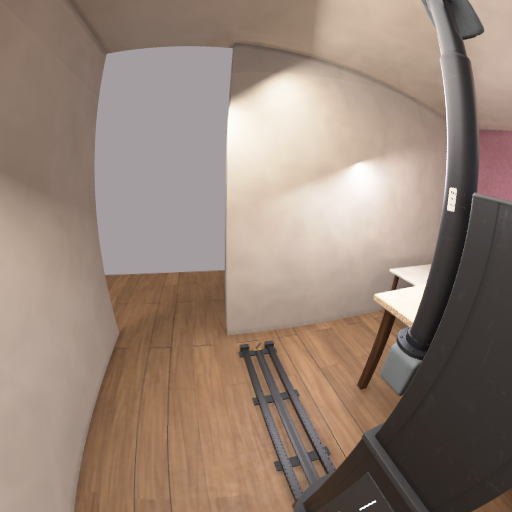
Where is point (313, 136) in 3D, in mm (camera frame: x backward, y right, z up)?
(-1555, 429, 892)

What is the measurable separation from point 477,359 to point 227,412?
1367mm

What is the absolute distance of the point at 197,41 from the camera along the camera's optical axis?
1.13 m

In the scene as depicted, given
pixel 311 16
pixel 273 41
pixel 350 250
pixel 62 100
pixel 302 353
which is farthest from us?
pixel 350 250

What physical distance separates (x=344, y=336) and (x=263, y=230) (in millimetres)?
1190

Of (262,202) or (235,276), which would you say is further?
(235,276)

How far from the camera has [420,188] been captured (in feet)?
6.44

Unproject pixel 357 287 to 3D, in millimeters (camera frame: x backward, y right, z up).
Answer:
(-2114, 986, -306)

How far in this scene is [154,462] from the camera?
775mm

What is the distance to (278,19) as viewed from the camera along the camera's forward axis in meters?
0.89

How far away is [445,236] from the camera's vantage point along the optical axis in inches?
9.71

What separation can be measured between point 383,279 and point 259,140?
1.81 m

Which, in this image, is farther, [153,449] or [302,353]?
[302,353]

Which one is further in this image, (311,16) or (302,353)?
(302,353)

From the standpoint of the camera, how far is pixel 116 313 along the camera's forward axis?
6.703 feet

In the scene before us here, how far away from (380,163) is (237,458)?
237.3 cm

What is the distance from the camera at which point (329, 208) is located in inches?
69.79

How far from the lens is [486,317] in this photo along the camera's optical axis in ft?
0.49

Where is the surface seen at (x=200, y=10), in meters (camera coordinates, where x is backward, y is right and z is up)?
(-0.777, -0.318, 1.404)

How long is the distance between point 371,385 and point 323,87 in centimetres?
224.4

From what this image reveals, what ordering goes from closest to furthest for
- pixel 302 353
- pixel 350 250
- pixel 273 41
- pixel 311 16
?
pixel 311 16
pixel 273 41
pixel 302 353
pixel 350 250

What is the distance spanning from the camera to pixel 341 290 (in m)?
2.07

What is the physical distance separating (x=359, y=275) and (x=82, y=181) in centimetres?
238.2
